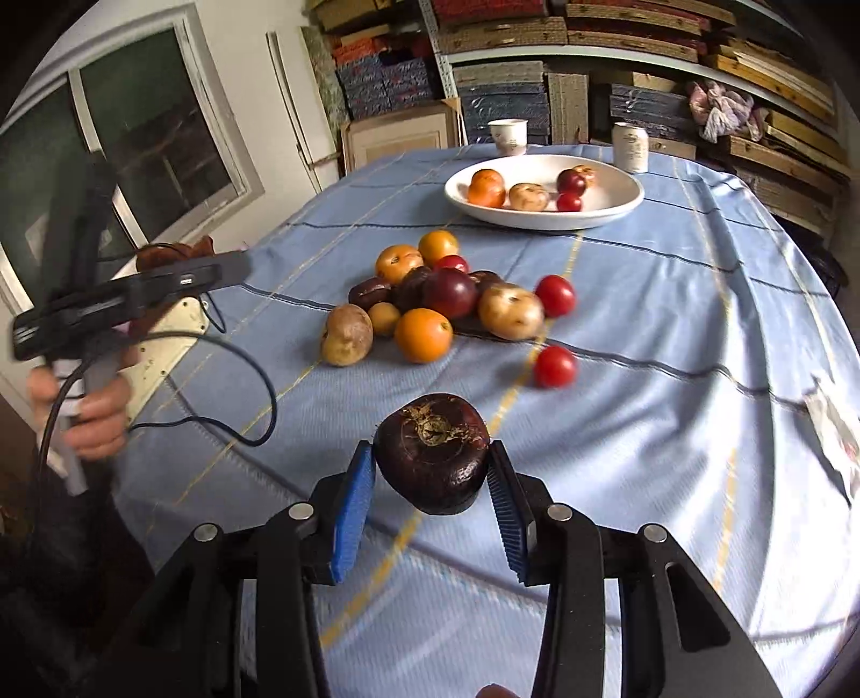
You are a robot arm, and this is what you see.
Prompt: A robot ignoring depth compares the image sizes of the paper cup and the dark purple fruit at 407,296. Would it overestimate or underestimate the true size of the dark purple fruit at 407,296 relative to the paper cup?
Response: overestimate

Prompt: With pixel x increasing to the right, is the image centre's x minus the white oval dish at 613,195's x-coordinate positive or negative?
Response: negative

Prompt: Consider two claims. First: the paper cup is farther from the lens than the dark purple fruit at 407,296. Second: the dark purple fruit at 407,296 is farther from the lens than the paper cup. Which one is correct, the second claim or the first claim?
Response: the first claim

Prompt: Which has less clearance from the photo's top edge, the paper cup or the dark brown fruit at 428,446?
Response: the paper cup

